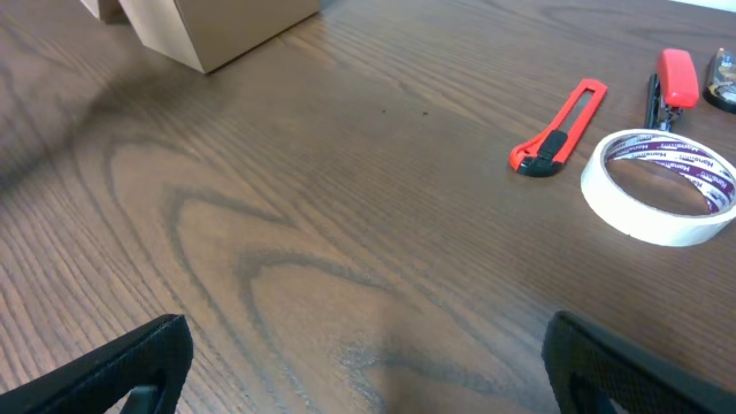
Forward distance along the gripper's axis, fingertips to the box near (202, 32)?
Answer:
~0.348m.
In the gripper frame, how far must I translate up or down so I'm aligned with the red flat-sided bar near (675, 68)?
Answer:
Up 0.048m.
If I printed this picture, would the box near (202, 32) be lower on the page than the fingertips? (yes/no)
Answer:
No.
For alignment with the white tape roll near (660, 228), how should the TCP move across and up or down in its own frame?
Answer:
Right 0.186m, then down 0.039m.
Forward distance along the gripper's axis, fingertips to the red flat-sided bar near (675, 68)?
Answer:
~0.249m.
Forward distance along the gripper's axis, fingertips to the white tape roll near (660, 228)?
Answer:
~0.136m.
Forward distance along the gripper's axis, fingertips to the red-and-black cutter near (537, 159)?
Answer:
~0.202m.
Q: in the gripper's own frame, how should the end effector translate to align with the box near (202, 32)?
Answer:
Left 0.169m, then up 0.075m.
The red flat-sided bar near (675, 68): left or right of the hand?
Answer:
Right.
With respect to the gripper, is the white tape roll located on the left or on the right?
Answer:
Right.
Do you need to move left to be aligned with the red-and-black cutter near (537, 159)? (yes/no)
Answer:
No.
